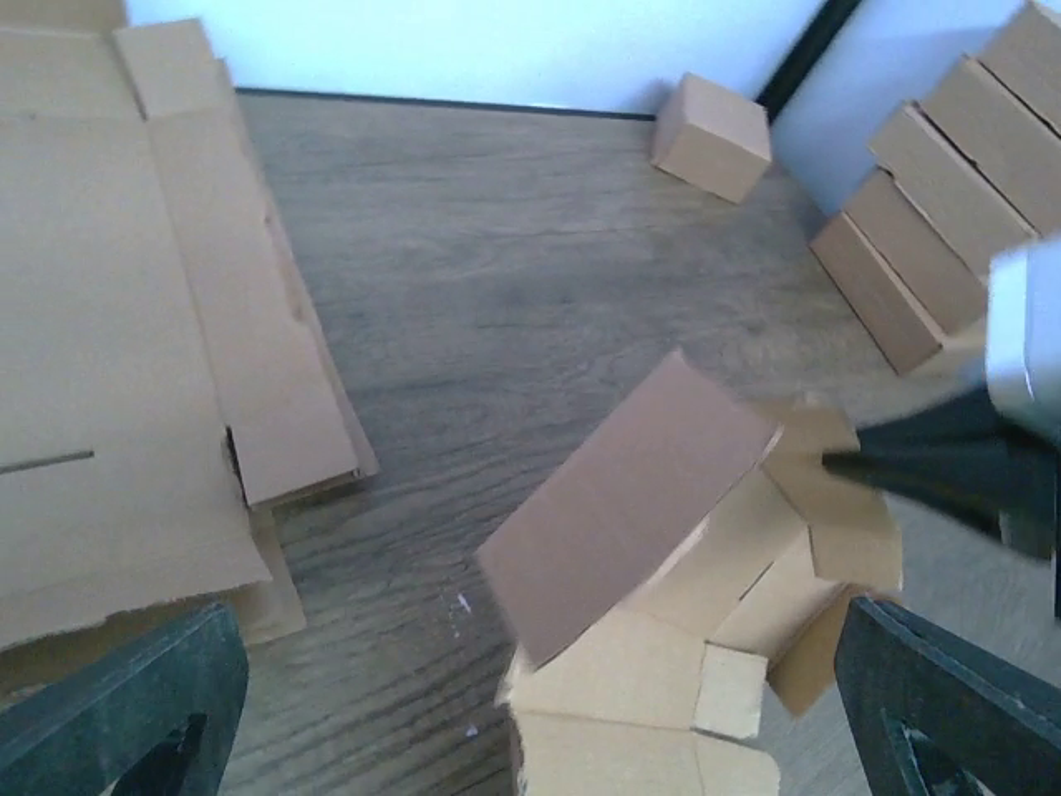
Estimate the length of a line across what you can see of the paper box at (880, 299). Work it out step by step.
Real size ≈ 19.8 cm
Opposite edges: (811, 245), (963, 365)
Apparent size = sqrt((963 - 811)^2 + (365 - 245)^2) = 194 px
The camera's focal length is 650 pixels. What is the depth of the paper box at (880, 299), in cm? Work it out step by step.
Depth = focal length * real size / apparent size = 650 * 19.8 / 194 = 66.3 cm
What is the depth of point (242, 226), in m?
0.411
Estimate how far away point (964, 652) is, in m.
0.073
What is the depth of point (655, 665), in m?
0.328
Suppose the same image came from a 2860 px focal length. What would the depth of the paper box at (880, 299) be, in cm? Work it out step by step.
Depth = focal length * real size / apparent size = 2860 * 19.8 / 194 = 291.9 cm
